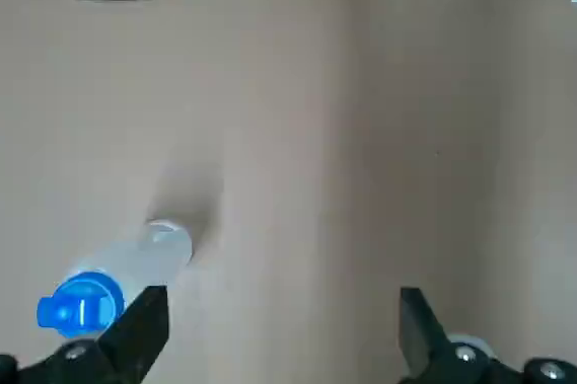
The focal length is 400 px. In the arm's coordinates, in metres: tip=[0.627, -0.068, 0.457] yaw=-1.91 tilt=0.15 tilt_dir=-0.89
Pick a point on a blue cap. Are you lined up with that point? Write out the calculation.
Blue cap: at (87, 302)
Where the gripper would land: (283, 199)
Gap right in the picture ~ -0.176 m
Gap up in the picture ~ -0.072 m
Picture right, in the arm's axes = (cos(yaw), sin(yaw)) = (cos(-1.91), sin(-1.91)) = (-0.333, -0.943)
Picture up, in the arm's axes = (-sin(yaw), cos(yaw)) = (0.943, -0.333)
Move = gap right * picture right + gap up * picture up = -0.176 * (-0.333, -0.943) + (-0.072) * (0.943, -0.333) = (-0.009, 0.190) m
Goal = tip + move = (0.627, -0.068) + (-0.009, 0.190) = (0.618, 0.122) m
Distance to move = sqrt((-0.009)**2 + 0.190**2) = 0.190 m
Lined up (within 0.02 m)? 0.190 >= 0.02, so no
